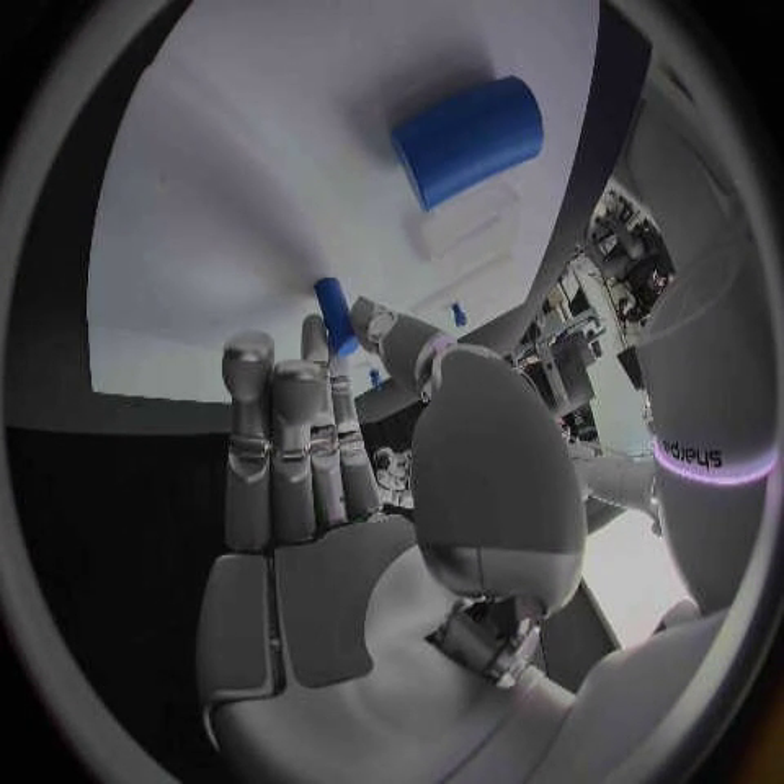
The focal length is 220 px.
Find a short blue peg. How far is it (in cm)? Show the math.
Position in the image: (334, 316)
Edge pixels: (326, 279), (346, 354)
Size in pixels = sqrt((346 - 326)^2 + (354 - 279)^2) = 78 px
Physical size: about 4.4 cm
Depth = focal length * physical size / size in pixels = 220 * 4.4 / 78 = 12.4 cm
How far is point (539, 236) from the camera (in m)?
0.162
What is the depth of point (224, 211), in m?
0.069
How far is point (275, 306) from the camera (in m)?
0.138
